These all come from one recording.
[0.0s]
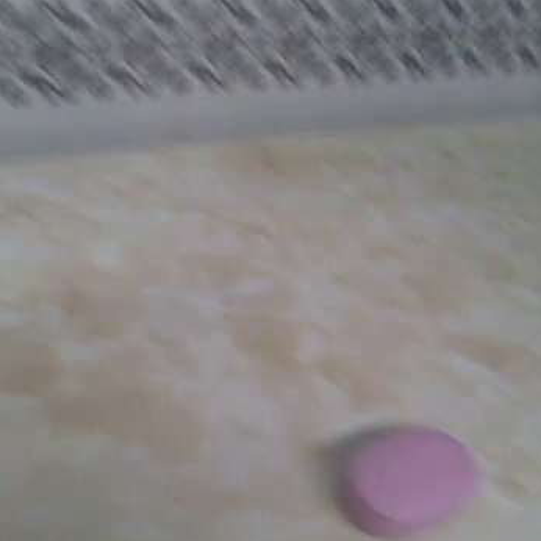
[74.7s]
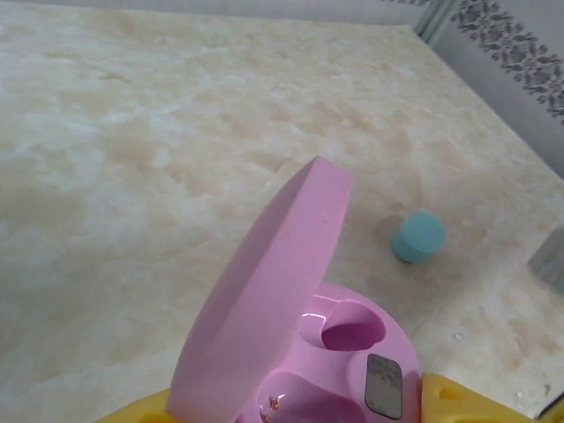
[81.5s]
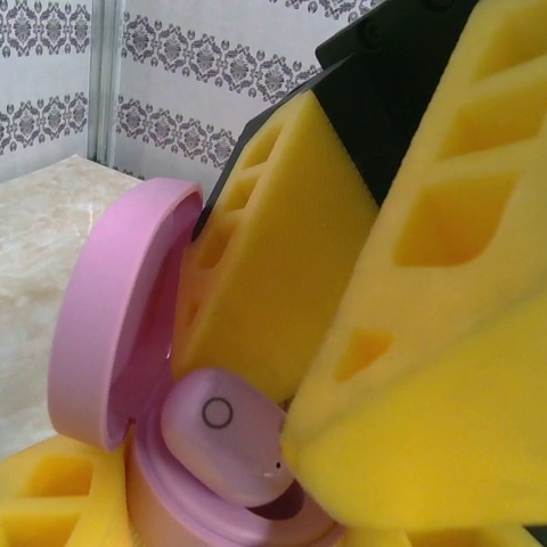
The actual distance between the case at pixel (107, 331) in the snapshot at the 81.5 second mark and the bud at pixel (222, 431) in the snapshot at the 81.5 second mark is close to 2 cm.
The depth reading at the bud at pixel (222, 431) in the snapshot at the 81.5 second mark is 6 cm.
